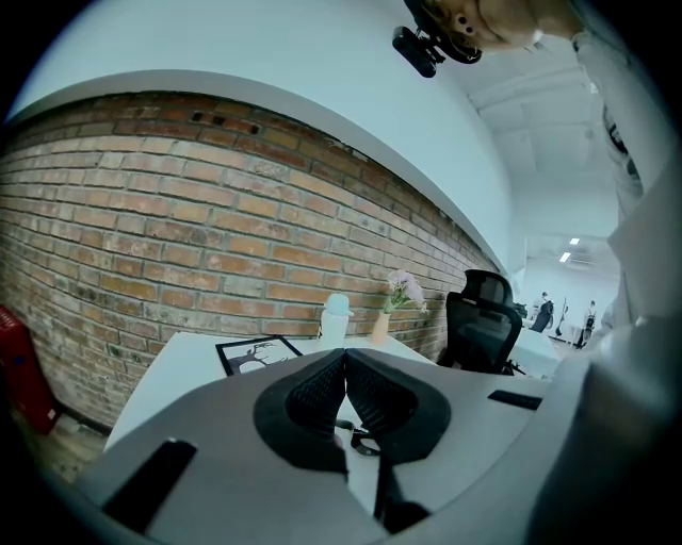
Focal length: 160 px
Q1. Need the closer of the surface at (259, 306) and the surface at (254, 347) to the camera. Reply in plain English.
A1. the surface at (254, 347)

Q2. what is distance of the surface at (427, 350) to the camera
Give it in metres. No need to be exact. Reply in plain English.
A2. I'd say 0.94 meters.

Q3. In this picture, how far from the camera is the surface at (243, 301) (metres)? No need to be exact. Reply in plain English.
A3. The depth is 0.41 meters.

